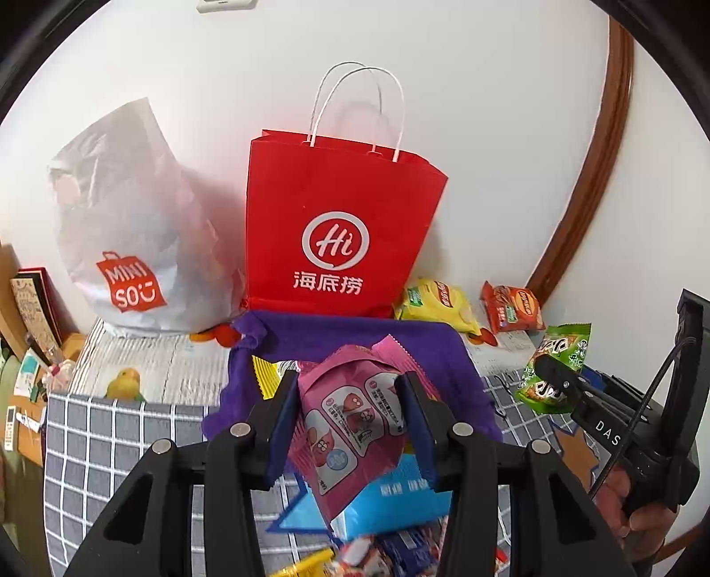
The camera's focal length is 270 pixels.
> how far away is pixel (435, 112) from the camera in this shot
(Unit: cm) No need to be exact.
Roughly 34 cm.
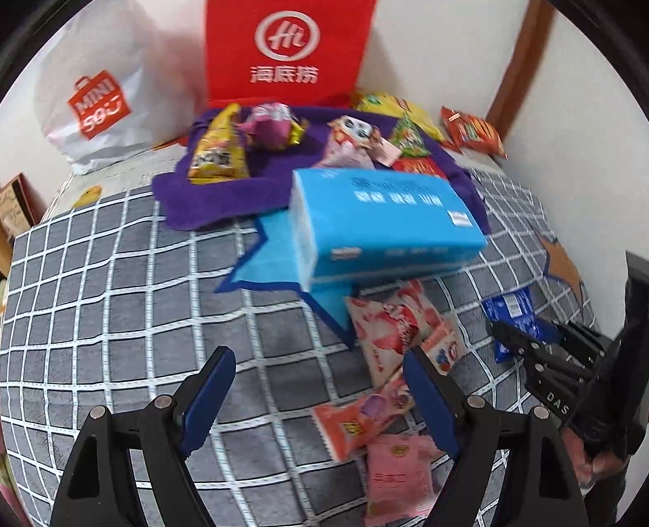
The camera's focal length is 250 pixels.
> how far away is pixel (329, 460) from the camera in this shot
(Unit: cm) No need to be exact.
Roughly 12 cm.
